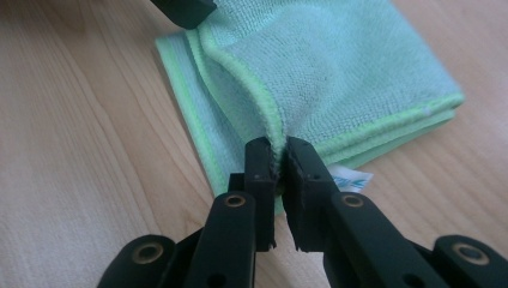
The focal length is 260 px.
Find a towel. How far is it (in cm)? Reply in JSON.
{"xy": [318, 71], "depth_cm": 11.6}
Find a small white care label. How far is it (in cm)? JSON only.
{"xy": [351, 180], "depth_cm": 10.8}
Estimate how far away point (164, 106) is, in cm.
14.6
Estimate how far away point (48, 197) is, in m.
0.123
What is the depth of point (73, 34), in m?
0.168
